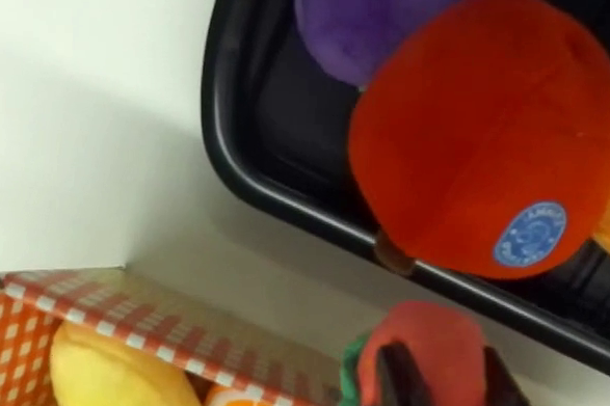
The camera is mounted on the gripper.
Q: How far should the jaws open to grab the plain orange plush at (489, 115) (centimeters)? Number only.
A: 7.3
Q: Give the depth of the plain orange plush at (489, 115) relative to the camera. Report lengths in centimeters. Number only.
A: 19.3
